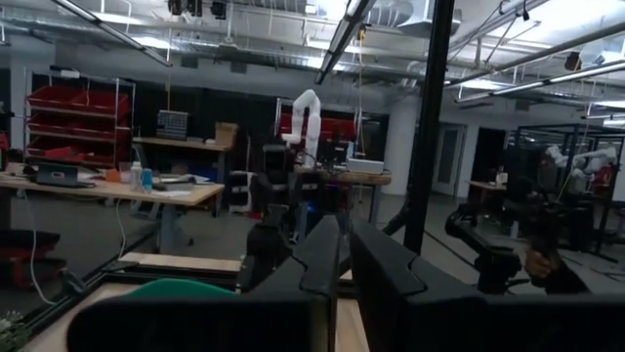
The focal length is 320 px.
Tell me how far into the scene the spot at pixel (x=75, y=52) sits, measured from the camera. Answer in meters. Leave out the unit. 4.58
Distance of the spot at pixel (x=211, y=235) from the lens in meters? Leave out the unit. 3.56
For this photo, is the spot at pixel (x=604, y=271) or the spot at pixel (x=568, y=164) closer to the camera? spot at pixel (x=604, y=271)
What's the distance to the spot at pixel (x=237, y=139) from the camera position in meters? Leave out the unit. 4.69
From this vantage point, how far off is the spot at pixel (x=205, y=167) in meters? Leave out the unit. 4.69
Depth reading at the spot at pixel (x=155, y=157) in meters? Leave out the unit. 4.59
